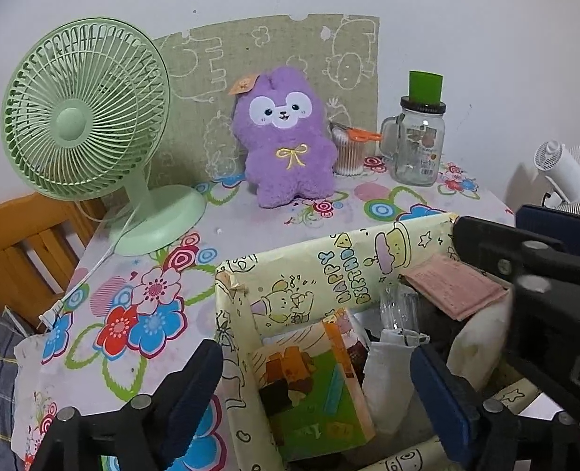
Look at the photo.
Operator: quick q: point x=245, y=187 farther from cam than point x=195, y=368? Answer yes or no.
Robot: yes
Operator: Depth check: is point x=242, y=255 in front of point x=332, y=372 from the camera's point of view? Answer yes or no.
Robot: no
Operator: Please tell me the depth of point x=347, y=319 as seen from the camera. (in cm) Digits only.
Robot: 18.1
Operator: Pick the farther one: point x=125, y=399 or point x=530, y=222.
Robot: point x=125, y=399
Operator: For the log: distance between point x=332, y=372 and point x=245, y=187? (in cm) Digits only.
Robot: 39.2
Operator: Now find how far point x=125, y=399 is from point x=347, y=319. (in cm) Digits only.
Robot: 21.7
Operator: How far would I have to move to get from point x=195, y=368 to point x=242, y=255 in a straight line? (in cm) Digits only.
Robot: 26.2
